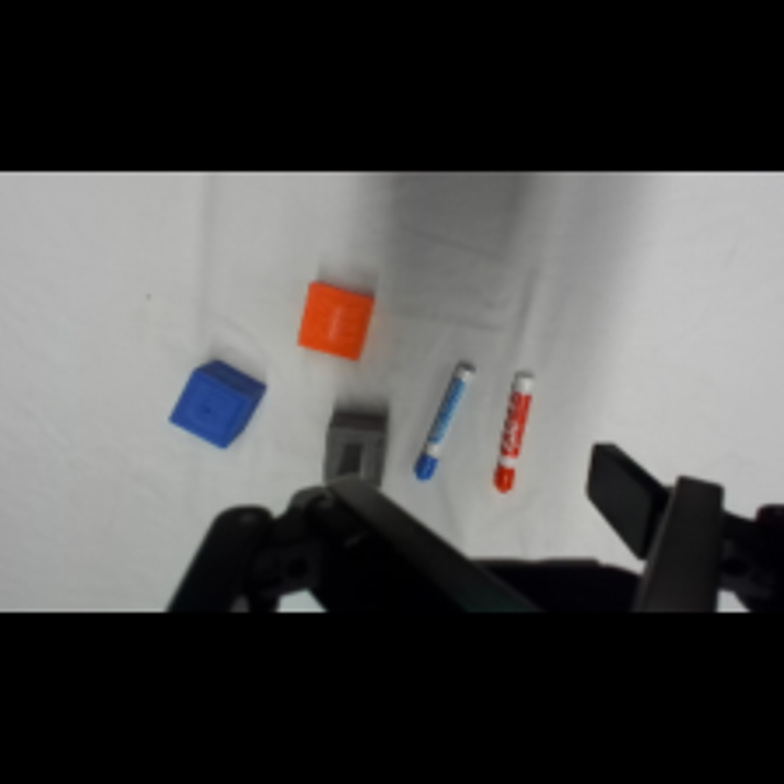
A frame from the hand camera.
<question>open gripper how much for the blue cube?
A. 5.9 centimeters
B. 1.2 centimeters
C. 13.0 centimeters
D. 2.7 centimeters</question>
<answer>A. 5.9 centimeters</answer>
<question>How far apart, point to point, are the marker near (425,467) and the blue cube near (218,400)?
A. 20.8 centimeters
B. 40.8 centimeters
C. 10.6 centimeters</question>
<answer>A. 20.8 centimeters</answer>
